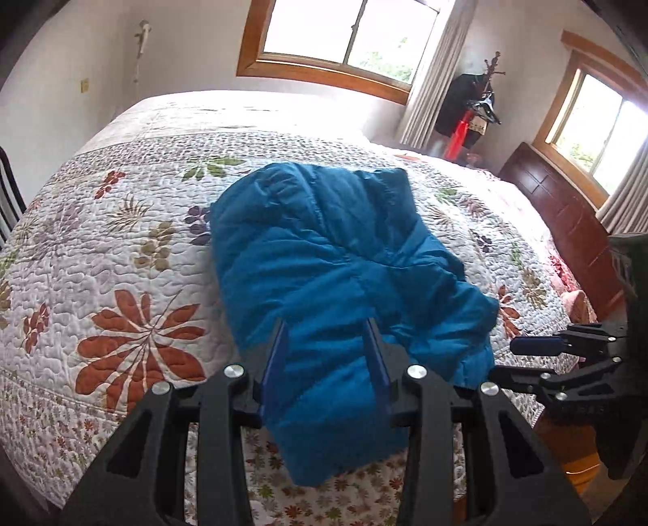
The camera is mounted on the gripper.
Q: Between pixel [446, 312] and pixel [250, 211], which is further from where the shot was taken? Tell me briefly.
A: Pixel [250, 211] is the more distant one.
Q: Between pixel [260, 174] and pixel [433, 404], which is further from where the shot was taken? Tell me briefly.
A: Pixel [260, 174] is the more distant one.
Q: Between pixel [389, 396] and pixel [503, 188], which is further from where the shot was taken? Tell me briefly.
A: Pixel [503, 188] is the more distant one.
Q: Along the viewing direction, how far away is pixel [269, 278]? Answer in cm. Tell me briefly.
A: It's roughly 18.9 cm from the lens.
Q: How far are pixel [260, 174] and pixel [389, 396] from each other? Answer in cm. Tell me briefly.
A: ~23.6 cm
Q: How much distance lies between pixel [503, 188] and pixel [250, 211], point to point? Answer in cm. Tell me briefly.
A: That's roughly 231.3 cm.
